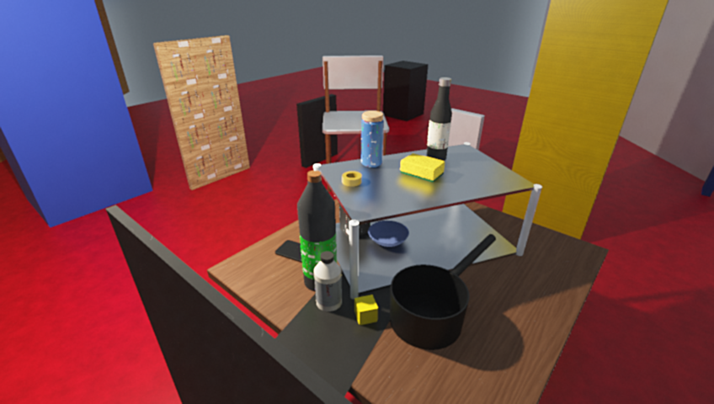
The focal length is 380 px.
Query: which one is more distant the point at (322, 279) or the bottle at (440, 123)
Result: bottle at (440, 123)
Query: In the actual world, the bowl at (388, 232) is how far from the jar at (372, 139) in mm? Number only.
Result: 299
Query: Seen from the camera, which is farther off, the bowl at (388, 232) or the point at (604, 18)?
Result: point at (604, 18)
Query: If you measured straight from the point at (360, 263) to the bottle at (440, 123) with a ruler, what would you get in mm? Number only.
Result: 446
Query: depth from camera for the sponge at (422, 167)
I need it in mm. Number only.
Result: 995
Query: I'd like to know the distance between the point at (604, 18) and the sponge at (422, 167). I need it in mm. Number only.
Result: 1361
